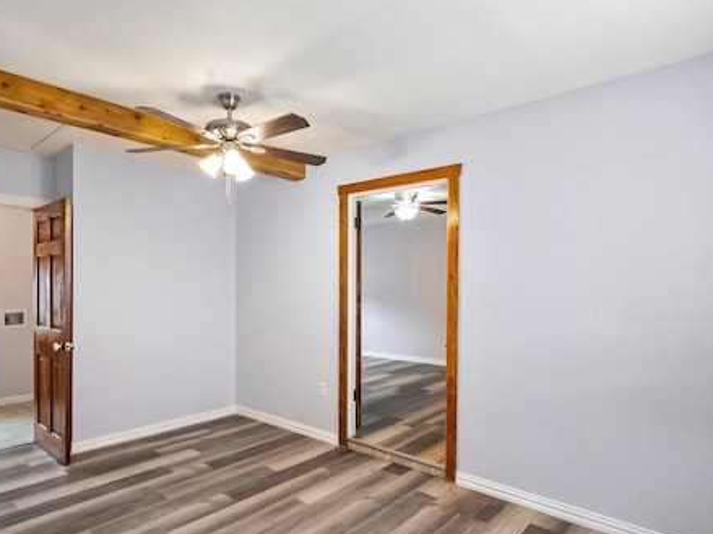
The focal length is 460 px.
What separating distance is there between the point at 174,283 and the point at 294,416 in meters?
1.74

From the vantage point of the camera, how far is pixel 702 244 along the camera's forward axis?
2.40 m

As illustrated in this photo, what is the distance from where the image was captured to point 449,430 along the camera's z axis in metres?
3.28

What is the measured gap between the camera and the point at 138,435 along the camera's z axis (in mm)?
4045

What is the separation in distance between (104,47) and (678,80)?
294 centimetres

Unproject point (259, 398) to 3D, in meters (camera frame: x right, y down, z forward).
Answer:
(-1.01, 1.37, 4.65)

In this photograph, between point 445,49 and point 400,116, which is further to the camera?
point 400,116

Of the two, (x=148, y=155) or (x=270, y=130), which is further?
(x=148, y=155)

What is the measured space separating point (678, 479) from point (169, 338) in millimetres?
4031

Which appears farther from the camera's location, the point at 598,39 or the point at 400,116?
the point at 400,116

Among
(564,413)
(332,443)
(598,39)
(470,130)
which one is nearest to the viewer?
(598,39)

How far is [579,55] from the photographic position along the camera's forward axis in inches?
96.4

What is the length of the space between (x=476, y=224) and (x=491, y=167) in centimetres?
39

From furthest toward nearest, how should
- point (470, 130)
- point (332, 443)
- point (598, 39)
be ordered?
point (332, 443) > point (470, 130) > point (598, 39)

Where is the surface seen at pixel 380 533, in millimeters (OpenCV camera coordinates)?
(138, 1536, 2566)

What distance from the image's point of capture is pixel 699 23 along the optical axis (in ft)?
7.11

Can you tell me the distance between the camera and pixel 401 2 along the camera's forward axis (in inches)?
78.1

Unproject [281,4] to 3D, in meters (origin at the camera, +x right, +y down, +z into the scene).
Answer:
(-0.32, -1.10, 1.98)

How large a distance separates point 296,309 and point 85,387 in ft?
6.27

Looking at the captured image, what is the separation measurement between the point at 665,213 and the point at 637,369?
86 cm

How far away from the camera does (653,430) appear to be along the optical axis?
2.49 meters

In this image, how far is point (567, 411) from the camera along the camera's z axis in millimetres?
2783

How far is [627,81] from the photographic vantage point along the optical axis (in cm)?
267
